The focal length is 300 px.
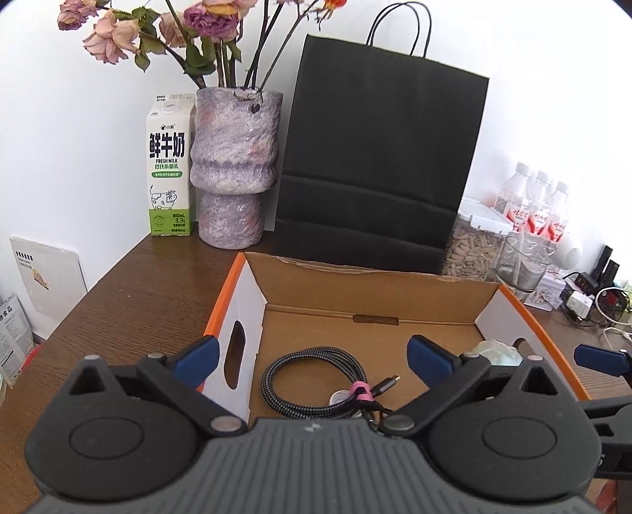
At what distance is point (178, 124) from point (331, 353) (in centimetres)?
37.9

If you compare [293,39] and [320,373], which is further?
[293,39]

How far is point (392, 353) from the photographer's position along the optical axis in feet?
1.003

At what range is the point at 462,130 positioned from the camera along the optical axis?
1.066 feet

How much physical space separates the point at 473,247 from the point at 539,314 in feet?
0.638

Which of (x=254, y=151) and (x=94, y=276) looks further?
(x=94, y=276)

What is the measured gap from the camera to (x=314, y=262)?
31.4cm

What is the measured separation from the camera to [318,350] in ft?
0.893

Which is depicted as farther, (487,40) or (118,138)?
(118,138)

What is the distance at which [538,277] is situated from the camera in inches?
15.70

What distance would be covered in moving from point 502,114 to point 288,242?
44.7 centimetres

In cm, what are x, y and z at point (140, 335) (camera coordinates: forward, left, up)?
(27.0, 18.4, -7.6)

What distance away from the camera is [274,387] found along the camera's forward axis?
0.809ft

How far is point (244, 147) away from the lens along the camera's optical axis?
1.179ft

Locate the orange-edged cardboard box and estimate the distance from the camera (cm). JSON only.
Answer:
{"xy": [369, 290], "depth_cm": 33.0}

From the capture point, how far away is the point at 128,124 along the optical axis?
0.453m

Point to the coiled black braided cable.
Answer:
(316, 381)

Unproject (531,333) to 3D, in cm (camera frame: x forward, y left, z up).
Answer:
(26.0, -24.7, -7.8)

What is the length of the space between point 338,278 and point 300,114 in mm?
216
